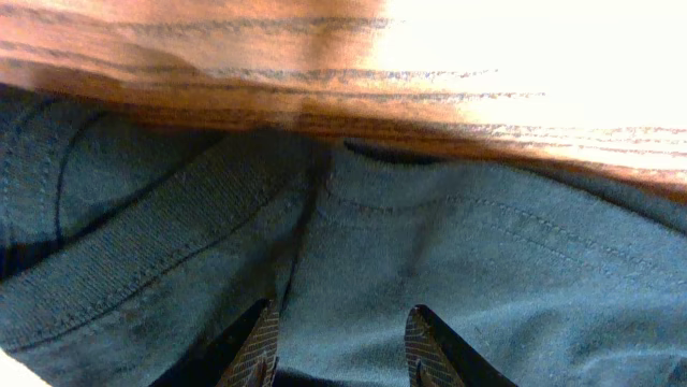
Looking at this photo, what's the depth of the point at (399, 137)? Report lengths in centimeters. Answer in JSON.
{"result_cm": 9.9}
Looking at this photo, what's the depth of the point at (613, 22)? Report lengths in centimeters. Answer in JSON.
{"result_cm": 7.9}
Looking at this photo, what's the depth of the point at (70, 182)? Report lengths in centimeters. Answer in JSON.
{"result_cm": 9.0}
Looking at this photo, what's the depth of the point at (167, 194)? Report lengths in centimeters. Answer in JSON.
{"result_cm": 9.4}
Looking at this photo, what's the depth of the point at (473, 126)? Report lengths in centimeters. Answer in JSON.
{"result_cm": 9.6}
